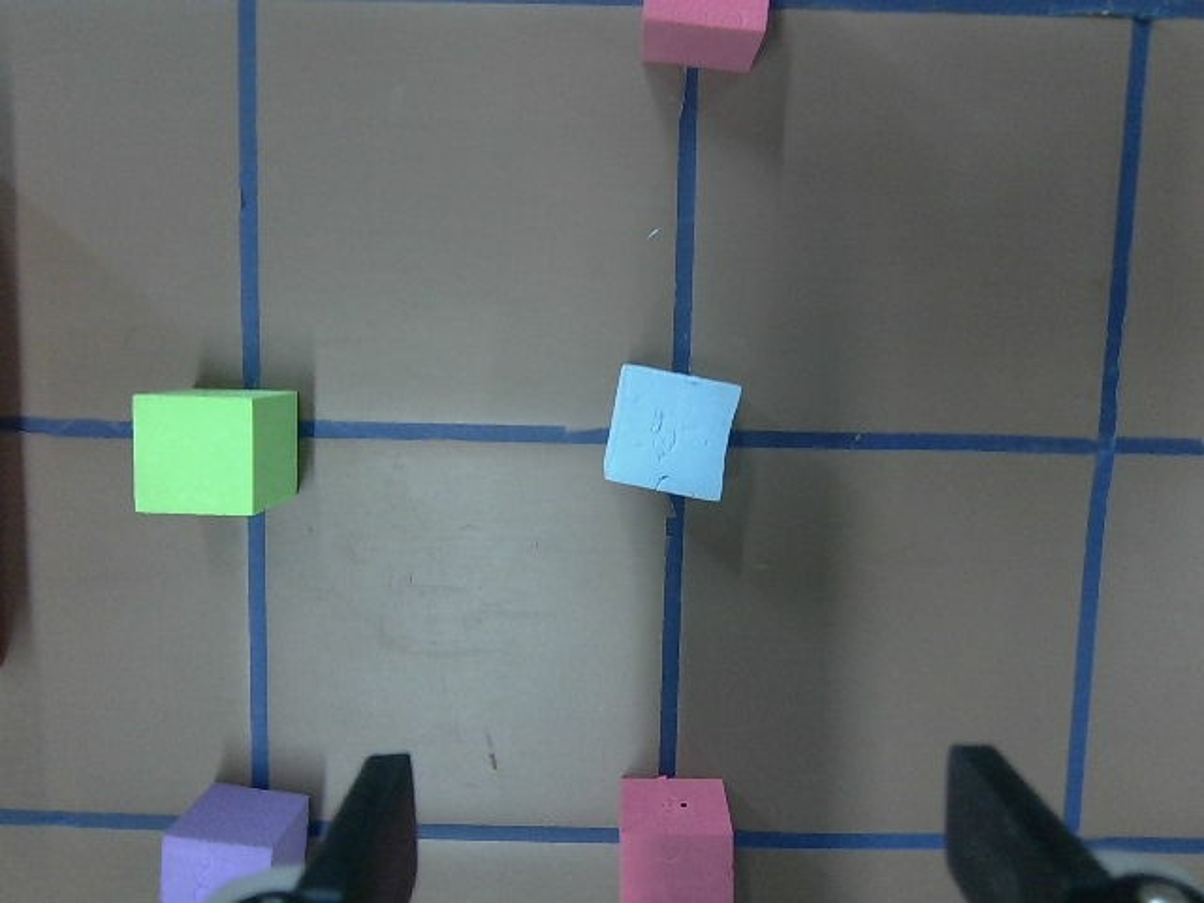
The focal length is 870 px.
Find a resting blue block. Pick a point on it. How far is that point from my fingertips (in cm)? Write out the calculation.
Where the fingertips would meet: pixel (674, 766), depth ≈ 16.0 cm
Resting blue block: pixel (670, 424), depth ≈ 44.0 cm
Ahead = object depth − fingertip depth = 44.0 − 16.0 = 28.0 cm
Right of the fingertips ≈ 1.9 cm
Down from the fingertips ≈ -7.1 cm
Distance = √(ahead² + right² + down²) = √(28.0² + 1.9² + (-7.1)²) = 28.9 cm
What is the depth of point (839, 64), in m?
0.471
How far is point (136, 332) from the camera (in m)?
0.492
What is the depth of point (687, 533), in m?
0.501
